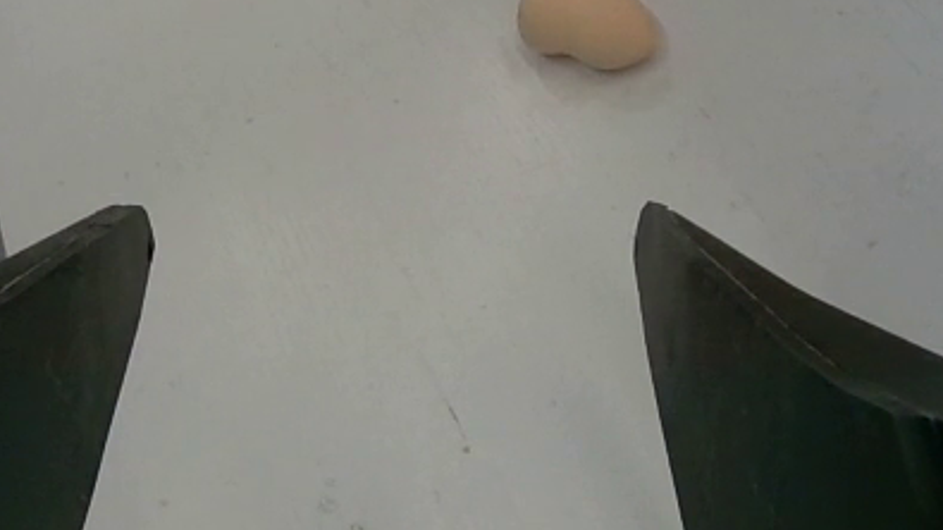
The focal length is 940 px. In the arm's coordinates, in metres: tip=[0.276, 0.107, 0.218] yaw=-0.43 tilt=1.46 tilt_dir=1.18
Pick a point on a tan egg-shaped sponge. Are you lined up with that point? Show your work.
Tan egg-shaped sponge: at (576, 17)
Going straight down, the gripper lands at: (581, 487)
Gap right in the image ≈ 0.017 m
Gap up in the image ≈ 0.169 m
Image right, in the arm's axes = (cos(yaw), sin(yaw)) = (cos(-0.43), sin(-0.43)) = (0.909, -0.417)
Image up, in the arm's axes = (-sin(yaw), cos(yaw)) = (0.417, 0.909)
Move = gap right × image right + gap up × image up = 0.017 × (0.909, -0.417) + 0.169 × (0.417, 0.909) = (0.086, 0.147) m
Target = tip + move = (0.276, 0.107) + (0.086, 0.147) = (0.362, 0.254) m
Distance to move = √(0.086² + 0.147²) = 0.170 m
Lined up (within 0.02 m)? 0.170 ≥ 0.02, so no
